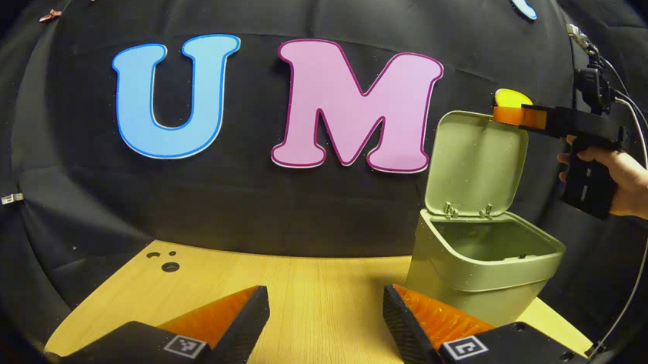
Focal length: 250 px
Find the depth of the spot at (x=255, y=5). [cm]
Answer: 37 cm.
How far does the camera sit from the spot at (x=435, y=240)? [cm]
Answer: 31 cm.
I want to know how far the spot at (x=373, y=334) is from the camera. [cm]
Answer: 39 cm.
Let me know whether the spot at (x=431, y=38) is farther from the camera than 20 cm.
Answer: Yes.
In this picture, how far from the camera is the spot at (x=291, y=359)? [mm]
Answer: 318 mm.
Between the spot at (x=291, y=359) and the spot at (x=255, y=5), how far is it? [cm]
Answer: 77 cm.
